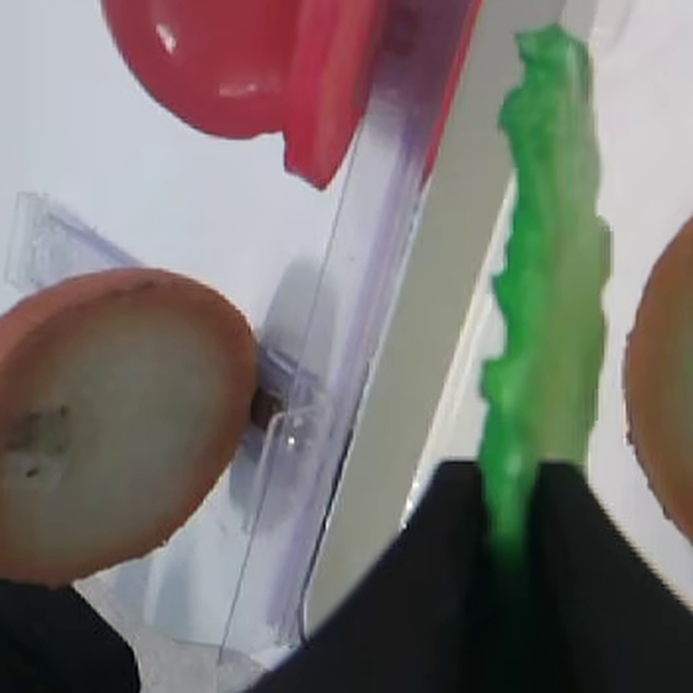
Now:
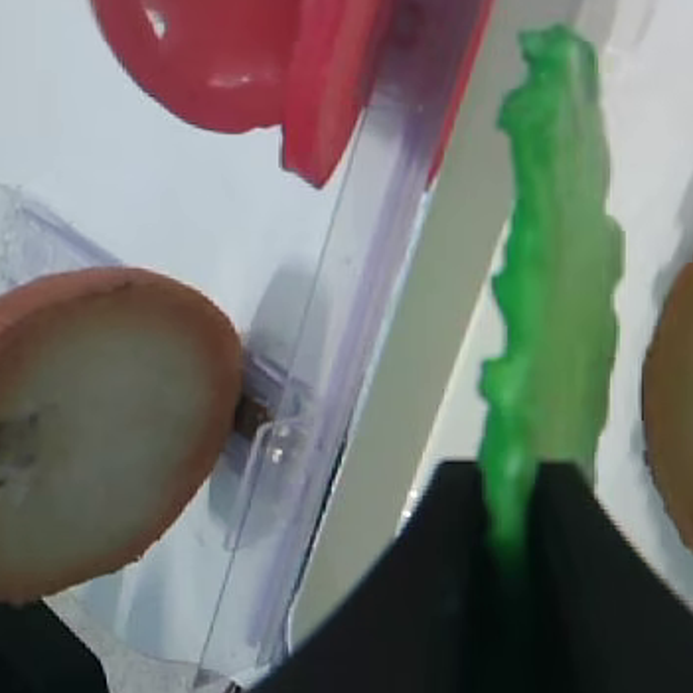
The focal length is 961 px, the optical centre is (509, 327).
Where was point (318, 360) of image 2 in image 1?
[328, 352]
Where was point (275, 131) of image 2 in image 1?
[279, 136]
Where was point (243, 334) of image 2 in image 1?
[258, 330]
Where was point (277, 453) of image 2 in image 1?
[290, 441]
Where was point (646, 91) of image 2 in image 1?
[625, 93]
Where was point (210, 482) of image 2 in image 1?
[230, 470]
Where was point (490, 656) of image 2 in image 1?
on the gripper
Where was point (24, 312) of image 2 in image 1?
[52, 312]
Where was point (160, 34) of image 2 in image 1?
[171, 48]
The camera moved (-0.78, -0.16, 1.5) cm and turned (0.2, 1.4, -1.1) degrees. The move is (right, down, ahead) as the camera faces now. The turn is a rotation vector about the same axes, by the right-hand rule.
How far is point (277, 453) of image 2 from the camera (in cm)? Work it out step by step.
Match in image 1: (290, 441)
Lens distortion: small
With the camera's turn undone = (290, 441) rotated by (-0.2, -1.4, 1.1) degrees = (263, 441)
Disparity in x = 263 - 277 = -14 px
Pixels from centre = 263 - 509 = -246 px
Depth = (focal length * move right - pixels from centre * move ahead) / disparity = (961 * (-0.78) - (-246) * 1.5) / (-14) = (-749.58 - (-369)) / (-14) = -380.58 / (-14) = 27.2 cm
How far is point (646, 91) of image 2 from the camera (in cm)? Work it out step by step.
Match in image 1: (625, 93)
Lens distortion: small
With the camera's turn undone = (625, 93) rotated by (-0.2, -1.4, 1.1) degrees = (606, 99)
Disparity in x = 606 - 646 = -40 px
Pixels from centre = 606 - 509 = 97 px
Depth = (focal length * move right - pixels from centre * move ahead) / disparity = (961 * (-0.78) - 97 * 1.5) / (-40) = (-749.58 - 145.5) / (-40) = -895.08 / (-40) = 22.4 cm
